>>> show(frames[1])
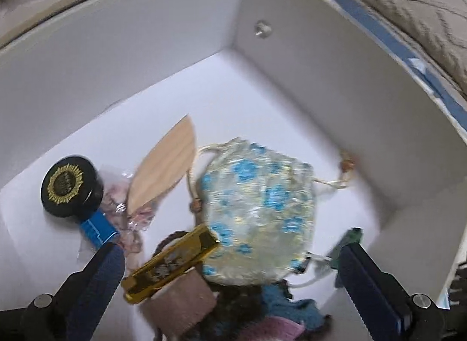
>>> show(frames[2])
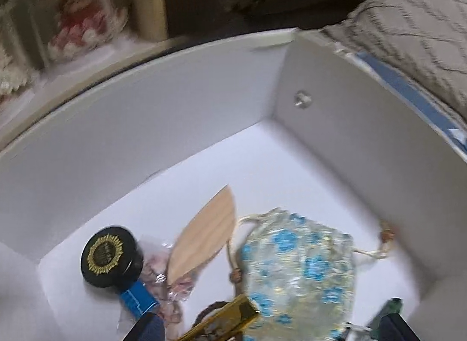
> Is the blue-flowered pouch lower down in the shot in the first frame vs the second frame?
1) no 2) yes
1
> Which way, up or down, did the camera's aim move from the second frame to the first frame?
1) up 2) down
2
